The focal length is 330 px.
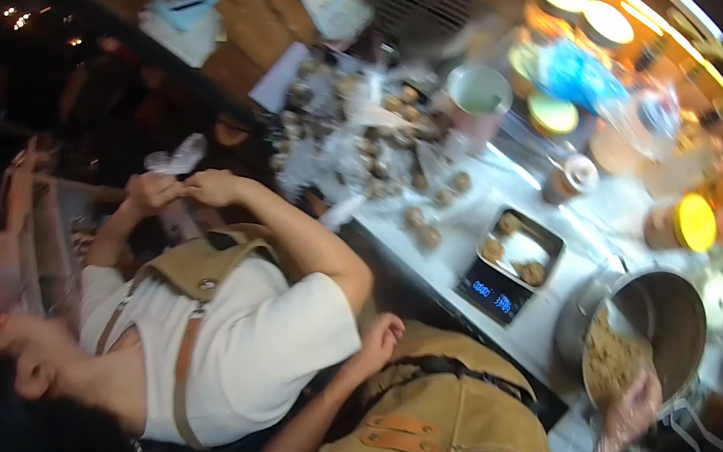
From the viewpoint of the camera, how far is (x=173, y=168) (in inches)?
17.34

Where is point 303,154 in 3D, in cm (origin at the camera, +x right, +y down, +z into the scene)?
(-12.0, -14.5, 66.1)

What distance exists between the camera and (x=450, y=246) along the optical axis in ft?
1.953

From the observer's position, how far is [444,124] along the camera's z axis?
0.561 meters

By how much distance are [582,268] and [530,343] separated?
17.8 cm

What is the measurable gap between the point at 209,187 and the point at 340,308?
0.809 ft

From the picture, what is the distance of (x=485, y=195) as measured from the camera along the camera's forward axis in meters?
0.519

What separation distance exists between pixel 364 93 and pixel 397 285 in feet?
1.291

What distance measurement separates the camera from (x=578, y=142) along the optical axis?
495 mm

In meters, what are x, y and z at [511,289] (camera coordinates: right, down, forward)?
(0.265, 0.111, 0.537)

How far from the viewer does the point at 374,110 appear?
1.758ft

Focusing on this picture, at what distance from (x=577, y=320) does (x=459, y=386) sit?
25.8 centimetres

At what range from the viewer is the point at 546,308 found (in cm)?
53.8

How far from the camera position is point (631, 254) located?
0.500 meters

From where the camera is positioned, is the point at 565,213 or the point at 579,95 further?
the point at 565,213

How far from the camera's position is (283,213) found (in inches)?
17.19

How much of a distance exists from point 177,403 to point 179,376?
0.030m

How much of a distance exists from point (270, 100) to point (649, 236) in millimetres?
845

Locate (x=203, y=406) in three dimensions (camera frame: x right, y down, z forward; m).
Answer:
(-0.165, 0.171, 0.265)
